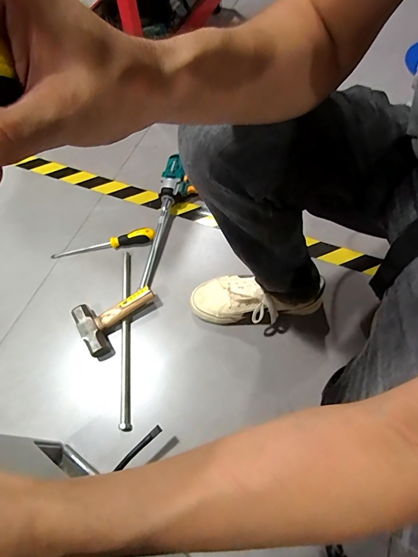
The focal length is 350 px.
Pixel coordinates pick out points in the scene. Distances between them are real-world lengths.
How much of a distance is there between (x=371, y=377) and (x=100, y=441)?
47.7 centimetres

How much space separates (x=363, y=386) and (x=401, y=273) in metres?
0.143

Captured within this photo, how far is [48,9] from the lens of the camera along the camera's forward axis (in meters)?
0.135

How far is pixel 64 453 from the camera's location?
1.964 feet

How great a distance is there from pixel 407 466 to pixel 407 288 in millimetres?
257

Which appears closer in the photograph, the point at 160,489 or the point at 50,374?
the point at 160,489

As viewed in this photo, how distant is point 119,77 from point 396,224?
1.249ft

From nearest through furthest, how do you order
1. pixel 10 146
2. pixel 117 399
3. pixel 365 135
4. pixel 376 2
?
pixel 10 146, pixel 376 2, pixel 365 135, pixel 117 399

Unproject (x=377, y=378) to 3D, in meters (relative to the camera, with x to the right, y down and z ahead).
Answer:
(0.195, 0.116, 0.399)

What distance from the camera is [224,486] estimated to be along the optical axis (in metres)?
0.209

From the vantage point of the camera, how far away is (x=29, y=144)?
5.53 inches

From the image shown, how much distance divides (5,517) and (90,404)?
49.9 cm

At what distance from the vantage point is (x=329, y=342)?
0.682 meters

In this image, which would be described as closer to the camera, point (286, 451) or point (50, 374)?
point (286, 451)

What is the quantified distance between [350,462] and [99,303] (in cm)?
64.0

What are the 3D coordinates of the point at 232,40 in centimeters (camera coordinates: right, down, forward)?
(1.5, -15.6, 22.6)

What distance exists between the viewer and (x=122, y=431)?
0.624m

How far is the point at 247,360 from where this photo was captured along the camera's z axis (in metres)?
0.686

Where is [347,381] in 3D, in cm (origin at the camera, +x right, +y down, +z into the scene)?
(17.7, 13.1, 44.2)

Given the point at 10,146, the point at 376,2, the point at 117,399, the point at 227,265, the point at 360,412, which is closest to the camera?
the point at 10,146

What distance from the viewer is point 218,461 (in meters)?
0.222

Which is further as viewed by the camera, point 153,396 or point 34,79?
point 153,396

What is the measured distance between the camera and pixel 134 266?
0.785 m
